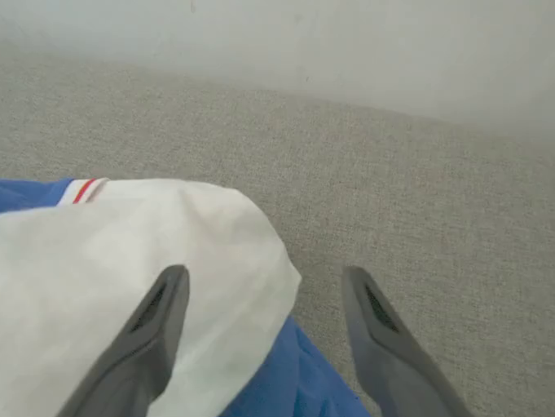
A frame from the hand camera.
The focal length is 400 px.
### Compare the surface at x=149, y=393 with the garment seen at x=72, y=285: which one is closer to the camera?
The surface at x=149, y=393 is in front.

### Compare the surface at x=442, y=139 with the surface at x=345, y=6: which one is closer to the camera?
The surface at x=442, y=139 is in front.

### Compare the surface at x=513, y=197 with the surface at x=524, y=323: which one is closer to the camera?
The surface at x=524, y=323 is in front.

